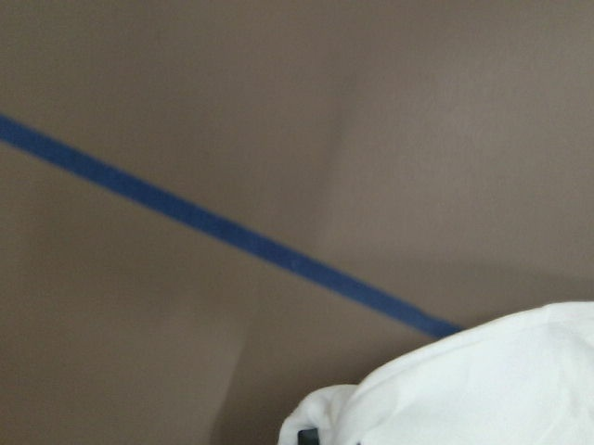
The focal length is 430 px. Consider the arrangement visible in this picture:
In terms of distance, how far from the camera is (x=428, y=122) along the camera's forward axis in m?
0.214

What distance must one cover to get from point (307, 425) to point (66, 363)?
10.5 cm

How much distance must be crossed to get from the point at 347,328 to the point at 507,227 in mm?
98

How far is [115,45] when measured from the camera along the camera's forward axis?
0.616ft

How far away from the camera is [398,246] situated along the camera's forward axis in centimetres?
21.0

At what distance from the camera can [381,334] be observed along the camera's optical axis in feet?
0.683

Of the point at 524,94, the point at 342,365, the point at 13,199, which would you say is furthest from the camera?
the point at 524,94

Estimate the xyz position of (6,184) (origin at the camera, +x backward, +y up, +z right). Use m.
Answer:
(-0.178, 0.017, -0.120)

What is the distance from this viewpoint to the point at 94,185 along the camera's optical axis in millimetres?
186

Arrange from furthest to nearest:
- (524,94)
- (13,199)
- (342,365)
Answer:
(524,94) → (342,365) → (13,199)

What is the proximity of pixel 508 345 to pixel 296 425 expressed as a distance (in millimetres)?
105

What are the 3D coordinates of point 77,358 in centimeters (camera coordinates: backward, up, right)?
(-18.3, -5.7, -9.4)

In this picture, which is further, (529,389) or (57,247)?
(529,389)

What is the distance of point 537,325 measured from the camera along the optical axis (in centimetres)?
20.5

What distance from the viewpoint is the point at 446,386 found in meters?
0.191

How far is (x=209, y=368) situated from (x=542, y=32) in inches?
9.44

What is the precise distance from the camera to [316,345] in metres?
0.202

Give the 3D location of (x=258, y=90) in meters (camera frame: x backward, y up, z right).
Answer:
(-0.199, 0.062, -0.018)

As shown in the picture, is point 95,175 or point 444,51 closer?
point 95,175

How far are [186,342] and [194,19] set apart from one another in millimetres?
145

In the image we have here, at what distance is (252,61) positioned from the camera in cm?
19.9

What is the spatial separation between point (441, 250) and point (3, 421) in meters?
0.206

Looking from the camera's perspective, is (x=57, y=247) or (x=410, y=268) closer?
(x=57, y=247)
